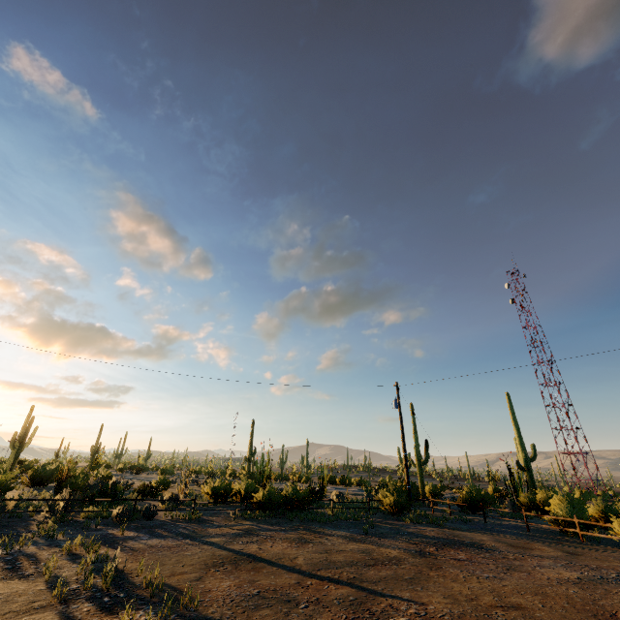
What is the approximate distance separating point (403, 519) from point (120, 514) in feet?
46.1

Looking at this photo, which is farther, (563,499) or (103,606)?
(563,499)

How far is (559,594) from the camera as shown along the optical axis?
6762 millimetres

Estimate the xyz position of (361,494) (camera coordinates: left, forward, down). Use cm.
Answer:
(-629, 3759, 2238)

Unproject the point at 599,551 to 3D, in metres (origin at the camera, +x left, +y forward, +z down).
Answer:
(-11.54, 12.38, 9.65)

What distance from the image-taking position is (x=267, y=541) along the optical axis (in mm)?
11320

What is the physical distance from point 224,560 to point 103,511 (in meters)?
10.1

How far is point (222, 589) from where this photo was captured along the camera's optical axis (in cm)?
659

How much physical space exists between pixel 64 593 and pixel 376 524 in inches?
557

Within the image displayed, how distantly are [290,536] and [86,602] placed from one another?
796 centimetres

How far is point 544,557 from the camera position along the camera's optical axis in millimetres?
10492

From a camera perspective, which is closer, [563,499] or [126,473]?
[563,499]

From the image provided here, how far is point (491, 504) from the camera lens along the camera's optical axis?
26.1m

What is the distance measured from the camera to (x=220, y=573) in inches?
302

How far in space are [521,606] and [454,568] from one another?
117 inches

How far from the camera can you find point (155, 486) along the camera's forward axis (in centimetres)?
2427

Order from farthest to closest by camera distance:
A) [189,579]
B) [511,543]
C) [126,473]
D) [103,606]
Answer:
[126,473] → [511,543] → [189,579] → [103,606]

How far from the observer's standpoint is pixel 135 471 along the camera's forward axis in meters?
64.4

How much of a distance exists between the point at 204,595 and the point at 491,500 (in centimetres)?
2736

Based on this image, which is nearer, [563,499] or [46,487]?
[563,499]

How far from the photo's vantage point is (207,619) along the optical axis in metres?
5.30

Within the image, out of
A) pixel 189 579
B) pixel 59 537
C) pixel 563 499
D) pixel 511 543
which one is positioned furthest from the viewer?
pixel 563 499

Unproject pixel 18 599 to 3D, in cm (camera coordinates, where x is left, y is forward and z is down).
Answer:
(549, 585, 546)
